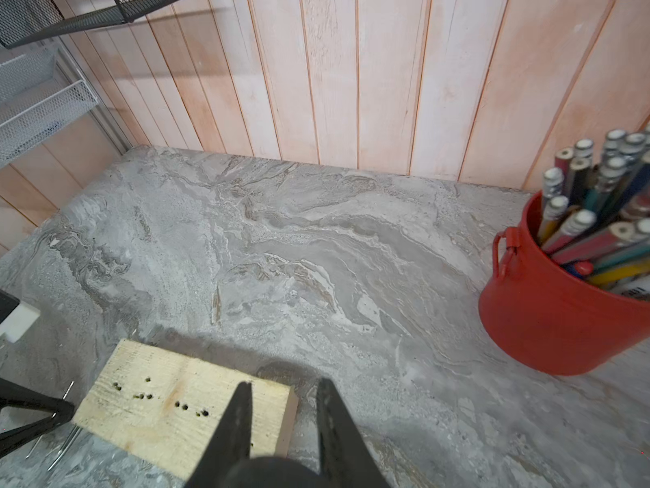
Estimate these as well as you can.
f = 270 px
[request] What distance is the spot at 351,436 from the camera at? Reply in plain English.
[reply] The camera sees the spot at 351,436 at a depth of 7.1 cm.
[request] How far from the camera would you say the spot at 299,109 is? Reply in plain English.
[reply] The distance from the camera to the spot at 299,109 comes out to 43.0 cm.
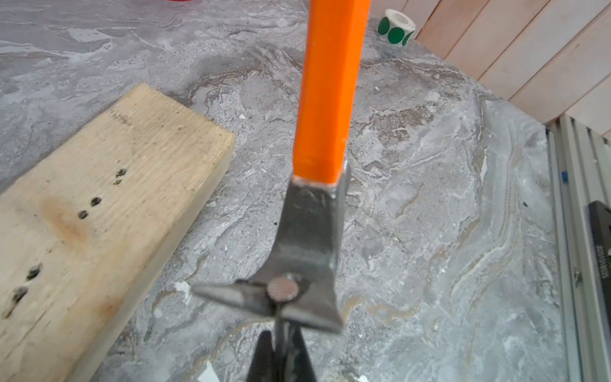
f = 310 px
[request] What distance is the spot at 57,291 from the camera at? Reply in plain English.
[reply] The camera sees the spot at 57,291 at a depth of 13.2 cm.
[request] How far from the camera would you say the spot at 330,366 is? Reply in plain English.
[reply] The distance from the camera to the spot at 330,366 comes out to 20.2 cm.
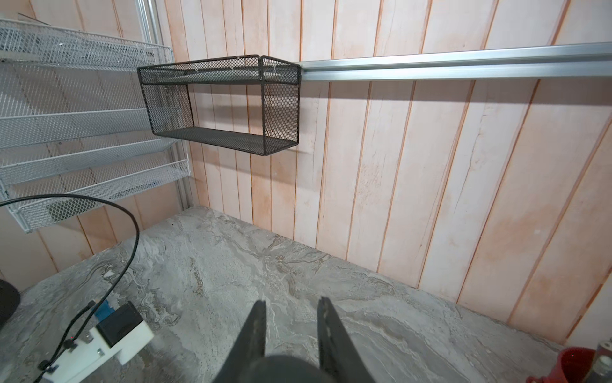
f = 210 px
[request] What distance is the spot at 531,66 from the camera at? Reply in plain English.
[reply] The camera sees the spot at 531,66 at a depth of 24.8 cm.
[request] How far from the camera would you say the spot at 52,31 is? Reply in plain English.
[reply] The distance from the camera to the spot at 52,31 comes out to 36.3 cm.
